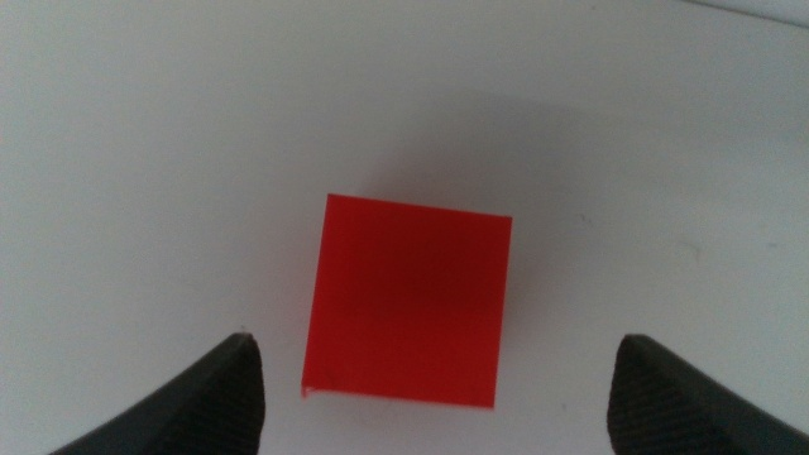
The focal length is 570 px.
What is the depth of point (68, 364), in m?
0.19
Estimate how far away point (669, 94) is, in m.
0.21
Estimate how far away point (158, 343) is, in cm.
19.0
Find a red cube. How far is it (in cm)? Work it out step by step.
Location: (406, 322)
Edge pixels: (397, 397), (416, 206)
Span in the image = √((416 − 397)² + (397 − 206)²) = 192 px
Actual span ≈ 5.1 cm
Depth = focal length × actual span / span in the image = 570 × 5.1 / 192 = 15.1 cm
